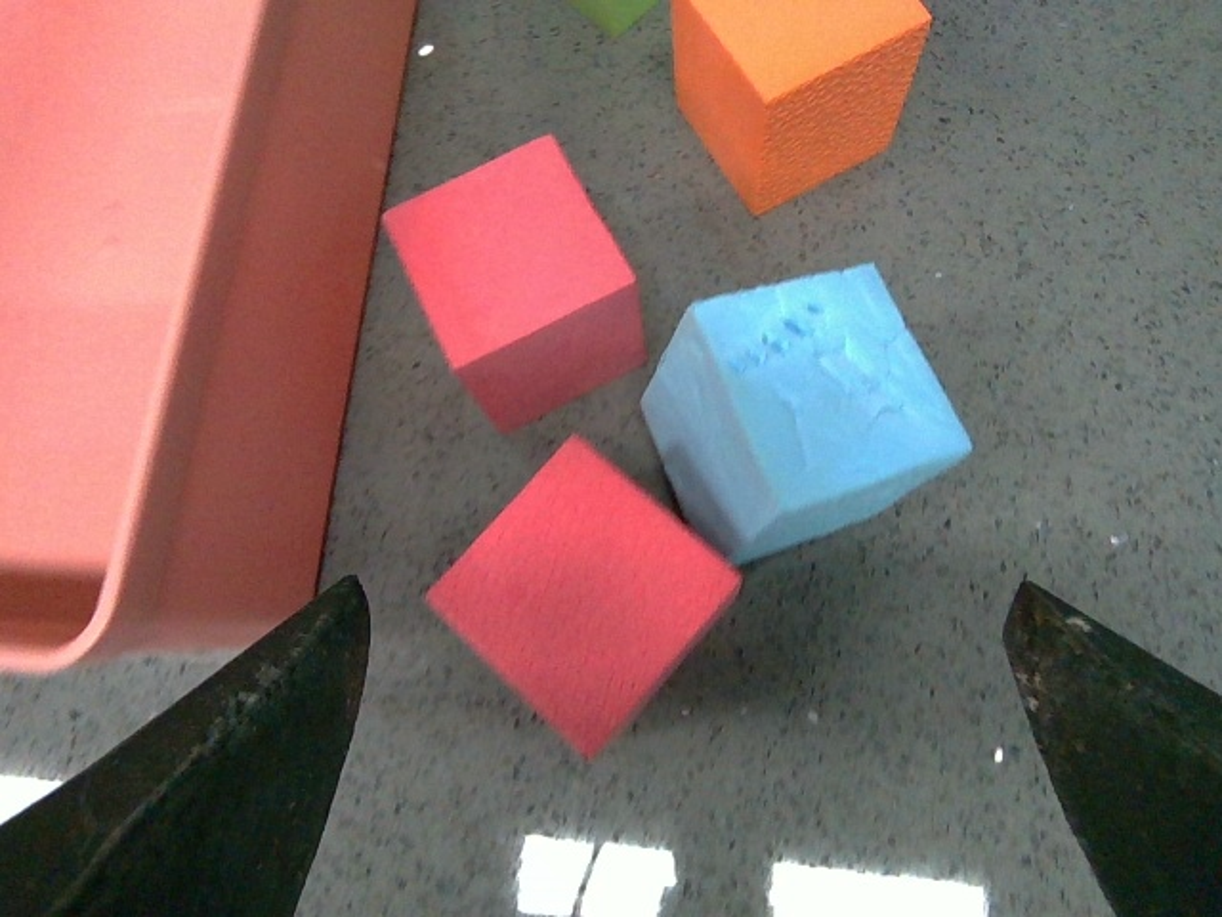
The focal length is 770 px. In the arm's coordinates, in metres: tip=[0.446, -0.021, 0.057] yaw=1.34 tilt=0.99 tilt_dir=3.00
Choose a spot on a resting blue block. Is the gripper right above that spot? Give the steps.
Resting blue block: pixel (795, 405)
Spot straight below the gripper: (692, 751)
Offset right in the picture ~ 0.029 m
Offset up in the picture ~ 0.074 m
Picture right, in the arm's axes = (cos(yaw), sin(yaw)) = (cos(1.34), sin(1.34)) = (0.229, 0.973)
Picture up, in the arm's axes = (-sin(yaw), cos(yaw)) = (-0.973, 0.229)
Move = offset right * picture right + offset up * picture up = 0.029 * (0.229, 0.973) + 0.074 * (-0.973, 0.229) = (-0.065, 0.045) m
New position = tip + move = (0.446, -0.021) + (-0.065, 0.045) = (0.381, 0.024) m
Length of the move = sqrt((-0.065)**2 + 0.045**2) = 0.079 m
Lined up (within 0.02 m)? 0.079 >= 0.02, so no
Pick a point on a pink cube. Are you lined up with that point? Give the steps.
Pink cube: pixel (524, 281)
Spot straight below the gripper: (692, 751)
Offset right in the picture ~ -0.042 m
Offset up in the picture ~ 0.119 m
Picture right, in the arm's axes = (cos(yaw), sin(yaw)) = (cos(1.34), sin(1.34)) = (0.229, 0.973)
Picture up, in the arm's axes = (-sin(yaw), cos(yaw)) = (-0.973, 0.229)
Move = offset right * picture right + offset up * picture up = -0.042 * (0.229, 0.973) + 0.119 * (-0.973, 0.229) = (-0.125, -0.014) m
New position = tip + move = (0.446, -0.021) + (-0.125, -0.014) = (0.321, -0.035) m
Length of the move = sqrt((-0.125)**2 + (-0.014)**2) = 0.126 m
Lined up (within 0.02 m)? 0.126 >= 0.02, so no
